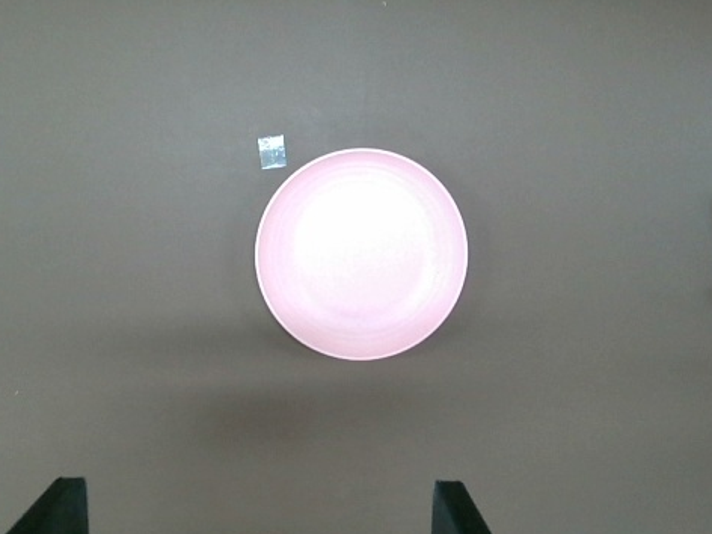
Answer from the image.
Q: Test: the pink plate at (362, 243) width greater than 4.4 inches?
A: Yes
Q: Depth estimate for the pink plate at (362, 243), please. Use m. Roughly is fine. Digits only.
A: 0.56
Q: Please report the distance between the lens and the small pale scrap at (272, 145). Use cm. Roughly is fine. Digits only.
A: 56
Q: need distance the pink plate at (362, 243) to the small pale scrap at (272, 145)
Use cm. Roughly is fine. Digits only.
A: 13
